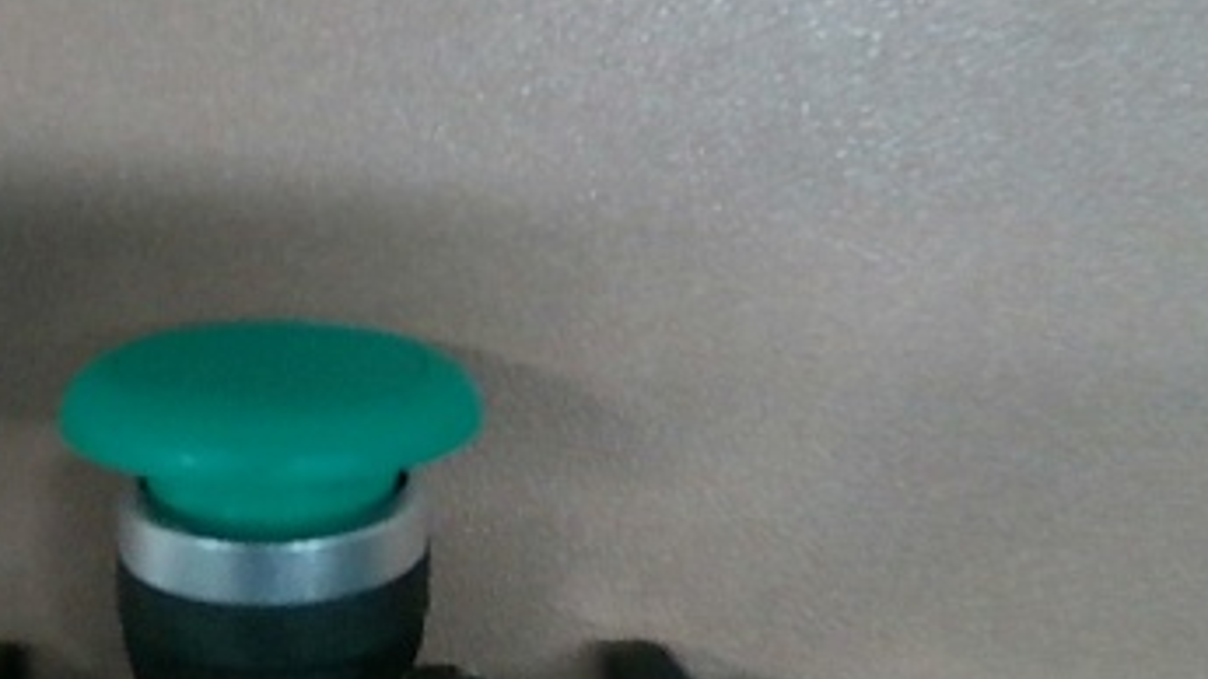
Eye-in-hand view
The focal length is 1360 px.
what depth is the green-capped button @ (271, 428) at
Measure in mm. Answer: 112
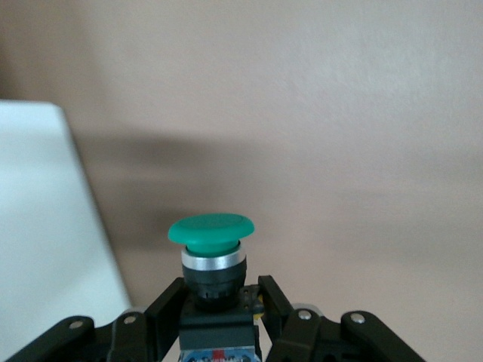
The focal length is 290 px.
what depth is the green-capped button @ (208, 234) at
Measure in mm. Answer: 125
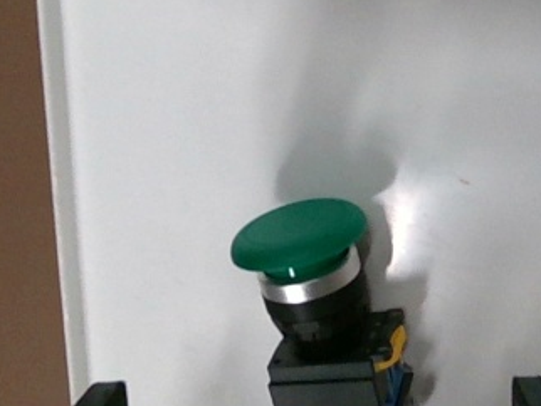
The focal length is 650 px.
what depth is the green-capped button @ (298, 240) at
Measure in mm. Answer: 194
